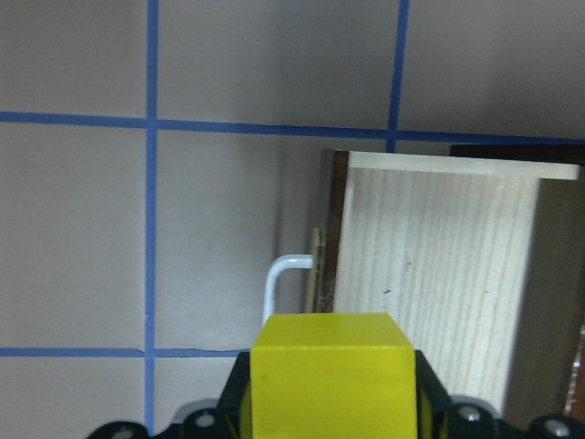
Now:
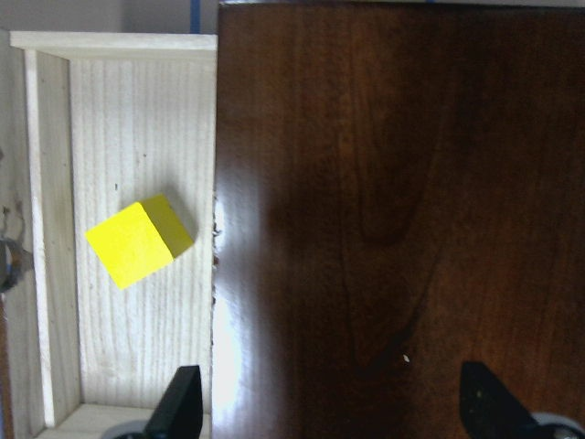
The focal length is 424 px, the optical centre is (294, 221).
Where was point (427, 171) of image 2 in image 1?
out of view
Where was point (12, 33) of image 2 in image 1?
[350, 153]
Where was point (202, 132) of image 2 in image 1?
[476, 238]
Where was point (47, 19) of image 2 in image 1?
[239, 91]
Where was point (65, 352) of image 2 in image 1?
out of view
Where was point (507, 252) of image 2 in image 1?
out of view
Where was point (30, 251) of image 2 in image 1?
hidden
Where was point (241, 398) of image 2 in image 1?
out of view
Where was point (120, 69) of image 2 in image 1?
[401, 174]
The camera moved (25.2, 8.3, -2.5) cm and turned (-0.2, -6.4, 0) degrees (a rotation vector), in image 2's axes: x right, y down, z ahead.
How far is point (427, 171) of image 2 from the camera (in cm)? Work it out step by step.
In image 1: out of view, so can't triangulate
Depth ≈ 25.5 cm
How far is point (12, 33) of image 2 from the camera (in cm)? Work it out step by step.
In image 1: (350, 153)
Lens distortion: small
With the camera's turn undone = (350, 153) rotated by (0.2, 6.4, 0) degrees = (399, 150)
Parallax in x = 399 − 12 = 387 px
Pixels from centre = 399 − 294 = 105 px
Depth = (focal length × move right − pixels from centre × move ahead) ÷ parallax = (424 × 25.2 − 105 × (-2.5)) ÷ 387 = (10684.8 − (-262.5)) ÷ 387 = 10947.3 ÷ 387 = 28.3 cm
